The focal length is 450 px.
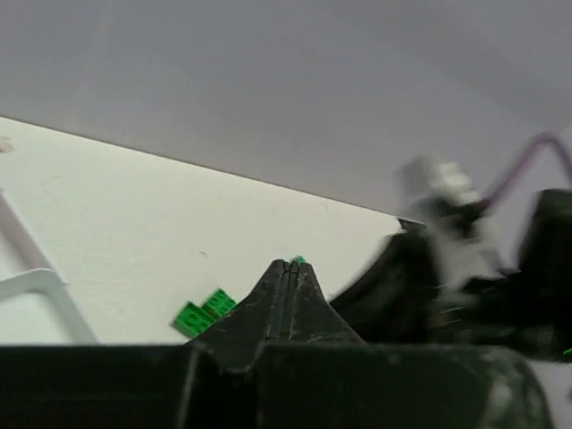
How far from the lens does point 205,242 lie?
607 millimetres

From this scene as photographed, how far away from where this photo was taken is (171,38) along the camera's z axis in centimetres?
54.0

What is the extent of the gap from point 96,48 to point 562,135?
84.9cm

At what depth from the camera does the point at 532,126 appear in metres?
0.844

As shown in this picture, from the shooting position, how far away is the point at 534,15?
64.2cm

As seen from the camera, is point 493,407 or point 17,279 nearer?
point 493,407

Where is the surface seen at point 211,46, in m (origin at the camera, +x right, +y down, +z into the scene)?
(-0.092, -0.208, 0.559)

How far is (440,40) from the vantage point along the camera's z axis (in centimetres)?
63.6

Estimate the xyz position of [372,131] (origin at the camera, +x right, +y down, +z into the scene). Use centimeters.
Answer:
(14.5, -13.9, 74.5)

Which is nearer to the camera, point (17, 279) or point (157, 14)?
point (17, 279)

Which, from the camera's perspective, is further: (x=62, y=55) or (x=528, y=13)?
(x=528, y=13)

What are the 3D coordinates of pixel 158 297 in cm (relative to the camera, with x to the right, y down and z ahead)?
(-14.4, 9.4, 51.3)

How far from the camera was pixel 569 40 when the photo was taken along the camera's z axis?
0.696 meters

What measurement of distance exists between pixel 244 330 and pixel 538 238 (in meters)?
0.250

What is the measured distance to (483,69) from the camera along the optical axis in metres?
0.700

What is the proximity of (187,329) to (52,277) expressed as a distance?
14.8cm

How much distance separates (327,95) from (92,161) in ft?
1.108

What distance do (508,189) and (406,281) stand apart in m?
0.783

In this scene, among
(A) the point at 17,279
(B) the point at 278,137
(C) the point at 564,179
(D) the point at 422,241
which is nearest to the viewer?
(D) the point at 422,241

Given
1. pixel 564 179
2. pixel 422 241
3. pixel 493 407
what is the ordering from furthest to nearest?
pixel 564 179 → pixel 422 241 → pixel 493 407

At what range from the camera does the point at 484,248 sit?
0.843ft

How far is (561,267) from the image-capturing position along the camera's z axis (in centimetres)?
26.6

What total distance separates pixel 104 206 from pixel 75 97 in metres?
0.142
